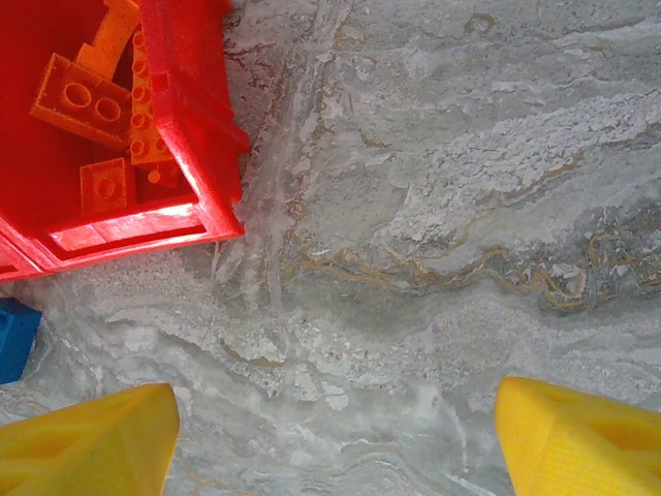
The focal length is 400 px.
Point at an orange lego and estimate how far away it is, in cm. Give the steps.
Position in the image: (79, 102)
Endpoints: (76, 133), (99, 77)
Apparent size = sqrt((99 - 76)^2 + (133 - 77)^2) = 61 px
Real size ≈ 3.5 cm
Distance = focal length * real size / apparent size = 400 * 3.5 / 61 = 23.0 cm
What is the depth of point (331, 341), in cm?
21.3
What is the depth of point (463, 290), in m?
0.199
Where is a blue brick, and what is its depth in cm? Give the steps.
Position in the image: (19, 320)
Endpoints: (20, 303), (20, 377)
Apparent size = 377 - 303 = 74 px
Real size ≈ 4.9 cm
Distance = focal length * real size / apparent size = 400 * 4.9 / 74 = 26.5 cm
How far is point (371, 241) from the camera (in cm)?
21.2
